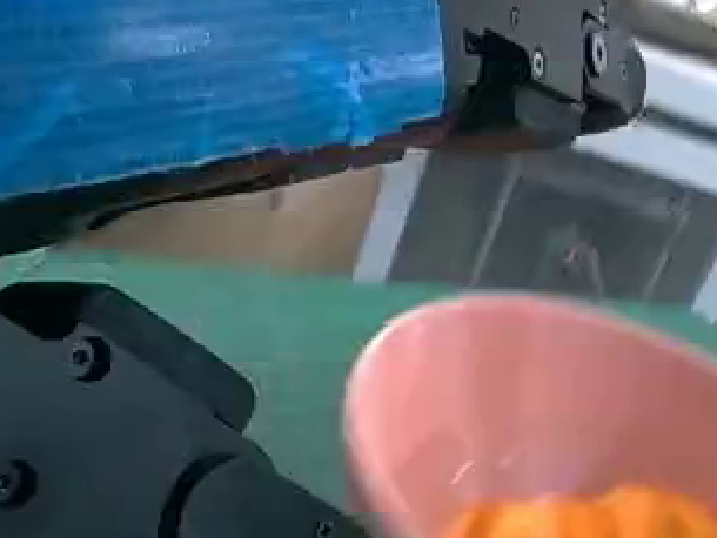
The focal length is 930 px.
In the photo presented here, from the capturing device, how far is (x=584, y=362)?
1.248ft

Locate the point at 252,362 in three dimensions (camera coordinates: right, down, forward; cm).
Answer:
(-4.8, 4.4, 43.4)

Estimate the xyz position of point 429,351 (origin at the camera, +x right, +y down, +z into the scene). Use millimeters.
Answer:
(27, 31, 341)

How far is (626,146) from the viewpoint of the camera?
1.170 meters

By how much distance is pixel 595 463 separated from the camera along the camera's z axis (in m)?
0.383

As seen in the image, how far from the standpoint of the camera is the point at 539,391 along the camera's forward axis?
0.381m

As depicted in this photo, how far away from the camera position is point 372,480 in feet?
0.838

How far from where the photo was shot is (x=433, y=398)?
1.140 feet

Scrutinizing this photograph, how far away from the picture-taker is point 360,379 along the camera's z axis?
11.53 inches

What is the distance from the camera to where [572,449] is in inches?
15.14

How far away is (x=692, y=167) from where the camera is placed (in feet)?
3.816
